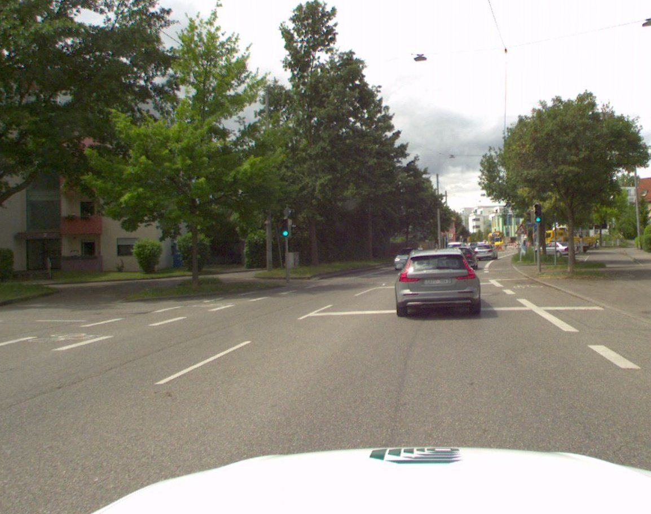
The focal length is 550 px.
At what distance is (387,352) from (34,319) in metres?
11.6

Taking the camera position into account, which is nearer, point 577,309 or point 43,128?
point 577,309

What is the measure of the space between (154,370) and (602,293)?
12.1m

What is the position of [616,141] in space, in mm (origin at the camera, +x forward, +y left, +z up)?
(18798, -10845, 4244)

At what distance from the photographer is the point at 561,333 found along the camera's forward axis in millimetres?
8672

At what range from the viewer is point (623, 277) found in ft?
63.5

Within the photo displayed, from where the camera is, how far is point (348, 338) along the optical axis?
30.6 ft

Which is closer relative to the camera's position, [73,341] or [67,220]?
[73,341]

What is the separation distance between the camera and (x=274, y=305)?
16967 millimetres

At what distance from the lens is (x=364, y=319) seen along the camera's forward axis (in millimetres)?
11754

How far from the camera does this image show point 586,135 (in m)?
18.8

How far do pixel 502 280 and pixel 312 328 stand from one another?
40.9 ft

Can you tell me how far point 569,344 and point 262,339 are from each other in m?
5.18

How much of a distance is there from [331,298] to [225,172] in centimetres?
778

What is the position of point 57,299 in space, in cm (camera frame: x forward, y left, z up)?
(2350, 1029, -162)

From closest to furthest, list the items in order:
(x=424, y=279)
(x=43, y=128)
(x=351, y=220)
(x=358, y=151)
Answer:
(x=424, y=279) < (x=43, y=128) < (x=358, y=151) < (x=351, y=220)

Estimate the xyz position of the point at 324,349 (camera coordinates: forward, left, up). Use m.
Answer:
(8.46, -0.04, -1.39)

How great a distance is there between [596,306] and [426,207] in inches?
1729

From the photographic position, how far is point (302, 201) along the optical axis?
34.2 metres

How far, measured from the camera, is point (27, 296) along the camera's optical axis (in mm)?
23903

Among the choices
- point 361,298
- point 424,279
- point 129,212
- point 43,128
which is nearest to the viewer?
point 424,279

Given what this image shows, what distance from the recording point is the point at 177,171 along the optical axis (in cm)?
2130

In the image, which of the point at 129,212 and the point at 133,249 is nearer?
the point at 129,212
